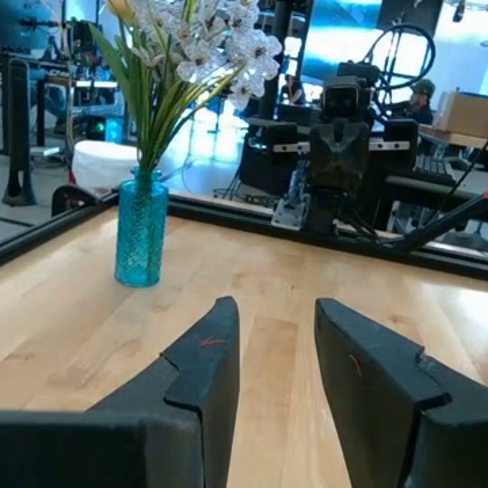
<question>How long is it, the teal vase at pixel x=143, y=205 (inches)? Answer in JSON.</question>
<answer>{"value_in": 5.4}</answer>
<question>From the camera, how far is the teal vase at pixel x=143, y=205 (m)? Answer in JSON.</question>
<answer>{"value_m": 0.487}</answer>
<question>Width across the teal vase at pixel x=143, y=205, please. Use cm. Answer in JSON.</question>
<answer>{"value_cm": 5.2}</answer>
